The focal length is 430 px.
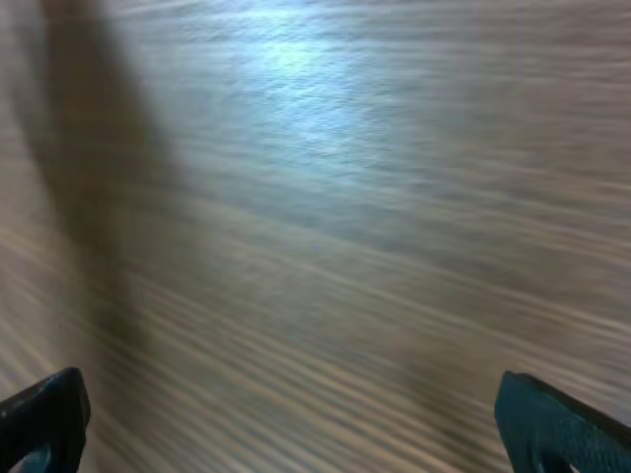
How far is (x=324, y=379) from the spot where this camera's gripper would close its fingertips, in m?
0.067

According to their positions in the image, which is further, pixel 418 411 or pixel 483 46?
pixel 418 411

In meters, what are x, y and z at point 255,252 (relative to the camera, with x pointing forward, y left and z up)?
(0.169, 0.024, -0.007)

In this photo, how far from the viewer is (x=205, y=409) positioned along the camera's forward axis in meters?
0.198

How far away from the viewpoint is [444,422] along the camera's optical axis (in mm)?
135

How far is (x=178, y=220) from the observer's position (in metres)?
0.192

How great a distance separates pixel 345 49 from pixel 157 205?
114mm

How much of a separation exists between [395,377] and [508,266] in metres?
0.053

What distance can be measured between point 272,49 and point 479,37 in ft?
0.235

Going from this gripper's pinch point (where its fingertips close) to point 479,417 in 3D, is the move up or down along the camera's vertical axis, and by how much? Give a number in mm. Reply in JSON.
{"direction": "down", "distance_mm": 20}

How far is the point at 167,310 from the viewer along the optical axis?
0.204 metres

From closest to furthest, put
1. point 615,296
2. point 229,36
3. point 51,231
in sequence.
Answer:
point 615,296 < point 229,36 < point 51,231

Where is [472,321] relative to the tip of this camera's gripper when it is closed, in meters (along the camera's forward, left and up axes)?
(0.032, -0.049, 0.010)

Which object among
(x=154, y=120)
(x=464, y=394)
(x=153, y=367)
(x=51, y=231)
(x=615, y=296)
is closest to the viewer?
(x=615, y=296)

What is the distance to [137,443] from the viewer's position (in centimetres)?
23.4

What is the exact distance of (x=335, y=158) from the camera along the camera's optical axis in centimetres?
14.5

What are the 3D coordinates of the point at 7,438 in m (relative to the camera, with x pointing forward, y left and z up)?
(0.067, 0.050, -0.033)

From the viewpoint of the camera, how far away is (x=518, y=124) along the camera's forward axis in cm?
11.4

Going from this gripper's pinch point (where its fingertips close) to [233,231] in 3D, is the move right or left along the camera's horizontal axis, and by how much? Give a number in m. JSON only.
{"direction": "left", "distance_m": 0.031}

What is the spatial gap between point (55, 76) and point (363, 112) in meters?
0.195

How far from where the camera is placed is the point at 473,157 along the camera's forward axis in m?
0.121

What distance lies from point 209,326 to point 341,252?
0.078 meters

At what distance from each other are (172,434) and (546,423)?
0.190m

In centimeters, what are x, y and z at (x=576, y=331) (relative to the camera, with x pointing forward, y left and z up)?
(11.2, -6.8, -2.5)

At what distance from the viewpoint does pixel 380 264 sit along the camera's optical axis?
0.140 metres

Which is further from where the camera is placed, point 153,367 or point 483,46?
point 153,367

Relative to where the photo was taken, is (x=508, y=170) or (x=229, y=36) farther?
(x=229, y=36)
